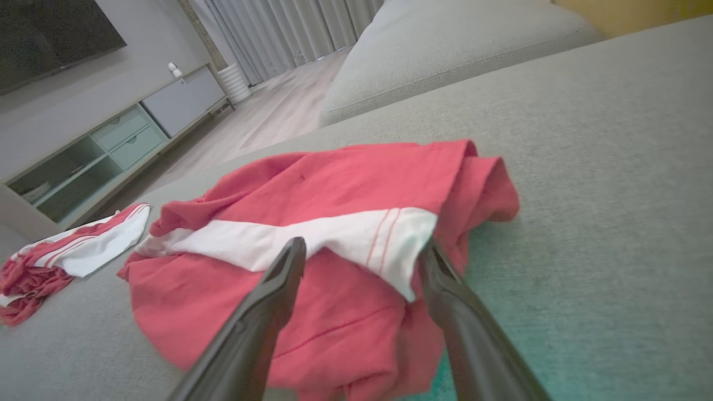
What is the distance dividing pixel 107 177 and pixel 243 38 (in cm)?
259.8

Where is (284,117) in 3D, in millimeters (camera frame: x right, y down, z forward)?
(-526, -758, 1974)

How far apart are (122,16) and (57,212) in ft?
6.256

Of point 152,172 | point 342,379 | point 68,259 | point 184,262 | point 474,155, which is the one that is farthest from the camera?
point 152,172

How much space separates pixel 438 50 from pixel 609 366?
584 millimetres

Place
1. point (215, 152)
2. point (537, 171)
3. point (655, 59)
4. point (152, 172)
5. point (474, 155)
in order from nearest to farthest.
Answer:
point (474, 155) → point (537, 171) → point (655, 59) → point (215, 152) → point (152, 172)

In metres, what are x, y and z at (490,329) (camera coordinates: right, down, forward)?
(0.033, 0.026, 0.067)

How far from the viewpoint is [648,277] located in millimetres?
107

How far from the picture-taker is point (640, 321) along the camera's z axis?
0.099 metres

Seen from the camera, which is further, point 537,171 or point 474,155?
point 537,171

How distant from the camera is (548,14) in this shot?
0.499 meters

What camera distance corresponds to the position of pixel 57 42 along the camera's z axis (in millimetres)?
1731

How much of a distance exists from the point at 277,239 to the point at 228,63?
3906 mm

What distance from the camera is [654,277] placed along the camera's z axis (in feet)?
0.348

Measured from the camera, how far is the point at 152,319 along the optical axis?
17.2cm

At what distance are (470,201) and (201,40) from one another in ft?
12.308

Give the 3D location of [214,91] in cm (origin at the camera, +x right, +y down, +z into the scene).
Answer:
(-140.2, -128.7, 265.6)

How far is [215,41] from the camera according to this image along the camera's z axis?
315.6cm

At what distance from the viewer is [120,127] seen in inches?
72.30

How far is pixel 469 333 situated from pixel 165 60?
11.731 ft

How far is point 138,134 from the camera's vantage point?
1944mm

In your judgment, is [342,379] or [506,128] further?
[506,128]

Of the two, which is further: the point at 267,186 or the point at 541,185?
the point at 267,186
